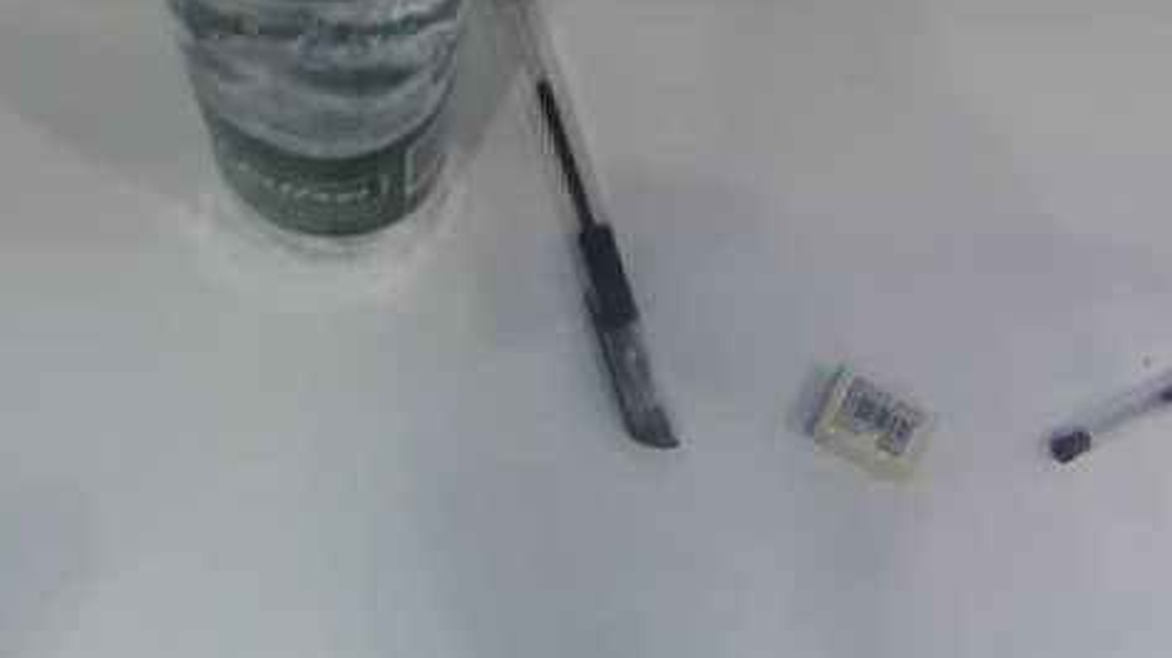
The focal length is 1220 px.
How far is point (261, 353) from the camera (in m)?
0.331
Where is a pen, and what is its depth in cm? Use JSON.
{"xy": [612, 309], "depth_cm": 34.4}
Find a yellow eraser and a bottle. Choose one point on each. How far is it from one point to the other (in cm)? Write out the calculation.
Yellow eraser: at (872, 425), depth ≈ 35.8 cm
Bottle: at (321, 55), depth ≈ 23.1 cm
Difference in the image plane ≈ 14.4 cm
Depth difference = 35.8 − 23.1 = 12.7 cm
Straight-line distance = √(difference in the image plane² + depth difference²) = √(14.4² + 12.7²) = 19.2 cm
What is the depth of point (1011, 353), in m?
0.372
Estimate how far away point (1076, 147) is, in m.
0.385
